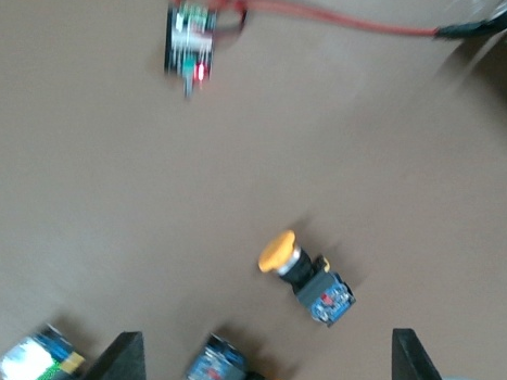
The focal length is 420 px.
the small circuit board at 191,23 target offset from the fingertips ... 7.1 centimetres left / 16.8 centimetres up / 17.0 centimetres forward
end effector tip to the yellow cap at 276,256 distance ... 16.2 centimetres
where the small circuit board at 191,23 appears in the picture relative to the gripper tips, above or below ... above
